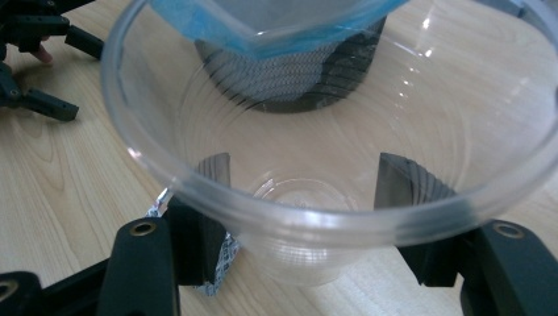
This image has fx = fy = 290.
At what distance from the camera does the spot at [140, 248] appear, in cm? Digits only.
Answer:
6.2
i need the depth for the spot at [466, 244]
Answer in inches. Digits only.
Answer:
2.8
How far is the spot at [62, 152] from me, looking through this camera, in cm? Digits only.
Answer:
27.1
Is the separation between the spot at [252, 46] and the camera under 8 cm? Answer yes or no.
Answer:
No
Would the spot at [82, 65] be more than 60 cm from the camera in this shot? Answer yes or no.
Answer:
No
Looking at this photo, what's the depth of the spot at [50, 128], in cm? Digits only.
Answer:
28.9
